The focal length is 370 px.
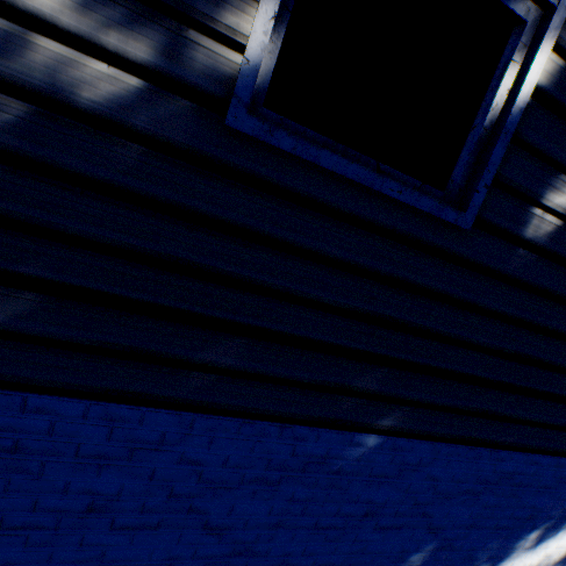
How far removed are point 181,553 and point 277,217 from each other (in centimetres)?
145

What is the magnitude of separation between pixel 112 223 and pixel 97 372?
0.49 m

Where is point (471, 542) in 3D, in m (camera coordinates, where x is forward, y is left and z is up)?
(2.17, -1.13, -1.56)

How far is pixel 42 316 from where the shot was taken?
111 centimetres

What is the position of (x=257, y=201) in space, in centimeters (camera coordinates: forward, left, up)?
(123, 9, 26)

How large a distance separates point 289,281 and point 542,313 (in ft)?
4.33

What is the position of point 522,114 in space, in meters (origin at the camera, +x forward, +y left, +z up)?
(1.47, -0.91, 0.64)

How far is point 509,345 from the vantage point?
5.91ft

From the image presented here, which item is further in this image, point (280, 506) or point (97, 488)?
point (280, 506)

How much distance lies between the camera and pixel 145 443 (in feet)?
4.36

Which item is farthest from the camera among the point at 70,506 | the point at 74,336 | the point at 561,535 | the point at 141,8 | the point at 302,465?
the point at 561,535

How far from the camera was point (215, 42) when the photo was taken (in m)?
1.08

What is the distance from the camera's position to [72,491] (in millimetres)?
1287

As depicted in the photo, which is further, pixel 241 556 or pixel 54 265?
pixel 241 556

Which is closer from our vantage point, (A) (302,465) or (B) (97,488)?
(B) (97,488)

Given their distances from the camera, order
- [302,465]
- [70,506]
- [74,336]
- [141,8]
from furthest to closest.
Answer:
[302,465] → [70,506] → [74,336] → [141,8]

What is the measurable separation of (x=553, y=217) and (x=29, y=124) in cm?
197

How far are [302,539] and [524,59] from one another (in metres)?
2.23

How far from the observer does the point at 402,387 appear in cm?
166

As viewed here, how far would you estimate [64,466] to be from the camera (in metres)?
1.25

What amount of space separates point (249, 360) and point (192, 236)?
1.65 feet

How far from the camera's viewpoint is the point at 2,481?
1.20 metres

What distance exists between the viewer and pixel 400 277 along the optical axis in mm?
1491
